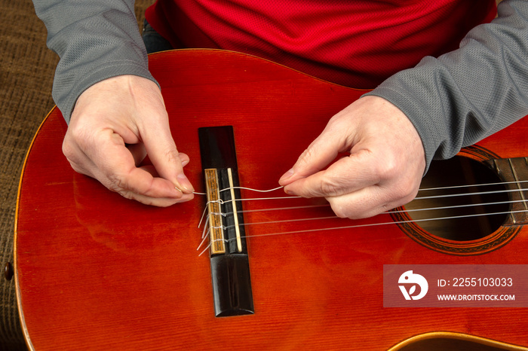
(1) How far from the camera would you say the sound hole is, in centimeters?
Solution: 64.5
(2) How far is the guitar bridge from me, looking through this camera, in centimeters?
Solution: 51.5
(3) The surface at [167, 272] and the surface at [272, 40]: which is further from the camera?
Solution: surface at [272, 40]
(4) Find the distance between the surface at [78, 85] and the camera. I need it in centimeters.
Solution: 51.0
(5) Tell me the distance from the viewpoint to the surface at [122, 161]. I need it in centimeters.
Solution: 47.7
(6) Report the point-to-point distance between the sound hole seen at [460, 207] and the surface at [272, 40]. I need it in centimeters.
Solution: 26.3
